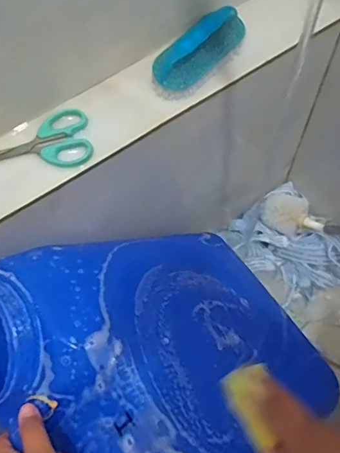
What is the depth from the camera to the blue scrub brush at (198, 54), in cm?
50.2
